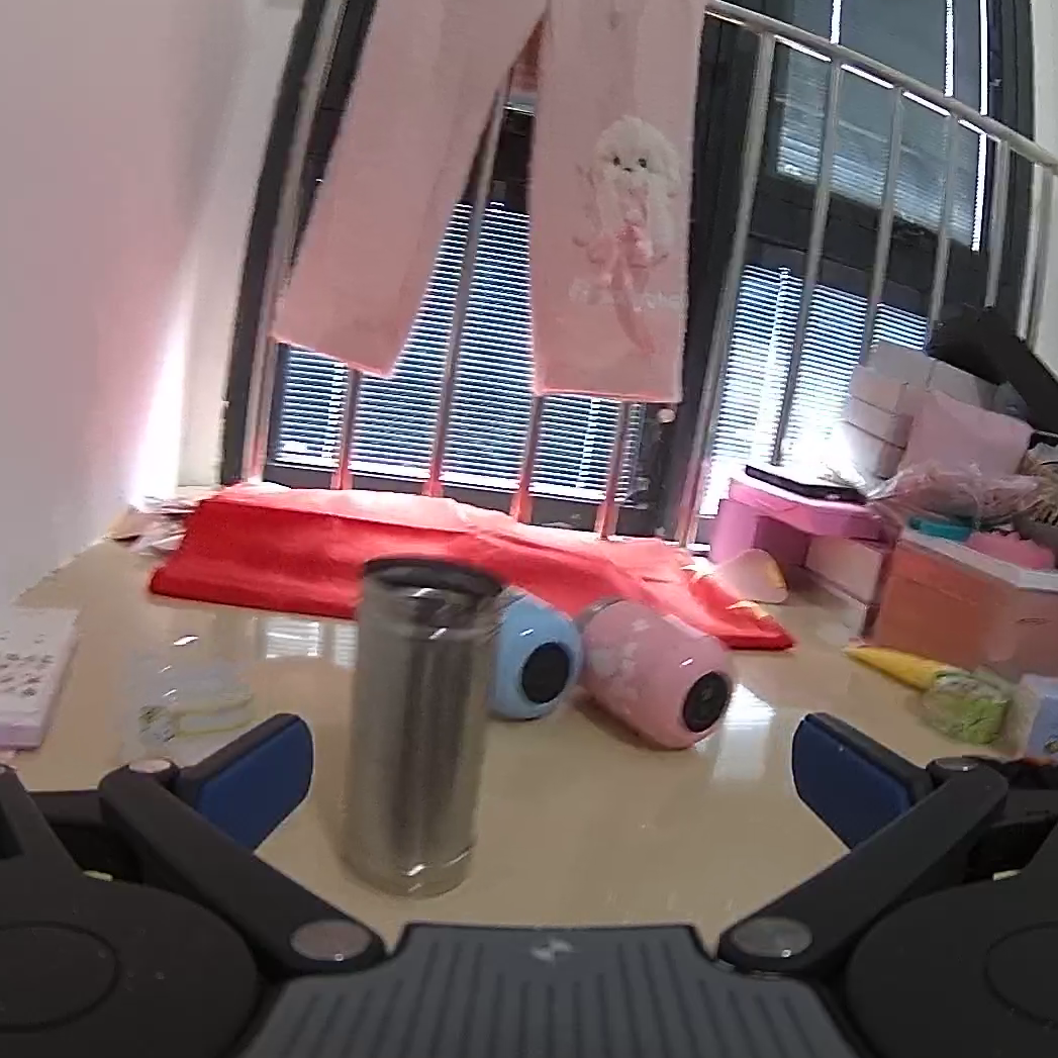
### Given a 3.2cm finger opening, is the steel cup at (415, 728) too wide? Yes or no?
Yes

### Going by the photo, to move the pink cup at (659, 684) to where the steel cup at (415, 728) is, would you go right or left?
left

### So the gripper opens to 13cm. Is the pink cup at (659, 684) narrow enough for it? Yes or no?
Yes

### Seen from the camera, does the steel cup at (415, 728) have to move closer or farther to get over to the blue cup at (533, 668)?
farther

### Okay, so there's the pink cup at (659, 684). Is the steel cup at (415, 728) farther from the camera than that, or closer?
closer

